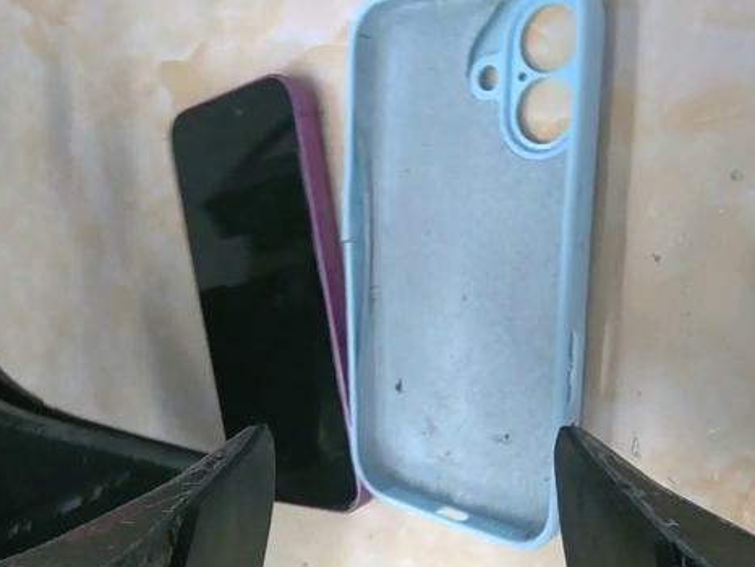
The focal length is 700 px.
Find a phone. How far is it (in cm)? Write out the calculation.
Position in the image: (245, 138)
Edge pixels: (238, 88), (305, 504)
Apparent size = sqrt((305 - 238)^2 + (504 - 88)^2) = 421 px
Physical size: about 14.5 cm
Depth = focal length * physical size / apparent size = 700 * 14.5 / 421 = 24.1 cm
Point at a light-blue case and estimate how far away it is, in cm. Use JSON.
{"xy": [465, 195], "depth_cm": 19.7}
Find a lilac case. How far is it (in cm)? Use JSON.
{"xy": [303, 98], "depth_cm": 22.1}
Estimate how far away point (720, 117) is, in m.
0.158
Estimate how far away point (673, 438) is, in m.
0.177
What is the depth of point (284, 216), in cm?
23.1
